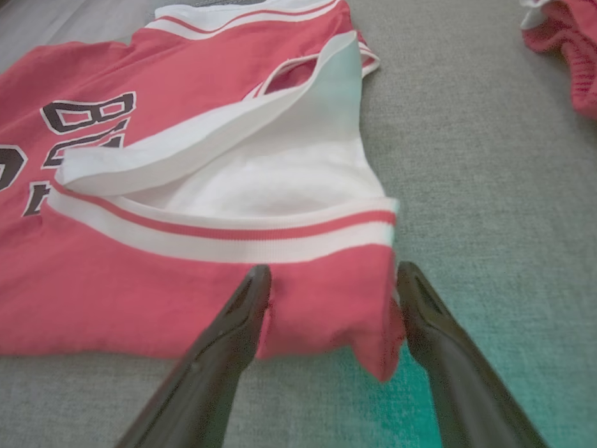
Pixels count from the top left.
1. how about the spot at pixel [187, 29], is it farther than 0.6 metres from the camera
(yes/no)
no
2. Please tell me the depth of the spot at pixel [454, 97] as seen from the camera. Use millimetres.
159
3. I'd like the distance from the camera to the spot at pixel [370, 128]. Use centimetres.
15.8
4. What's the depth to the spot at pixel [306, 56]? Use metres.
0.179
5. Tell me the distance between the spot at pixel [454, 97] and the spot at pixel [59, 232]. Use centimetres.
19.9
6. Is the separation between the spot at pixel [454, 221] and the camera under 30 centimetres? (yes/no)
yes
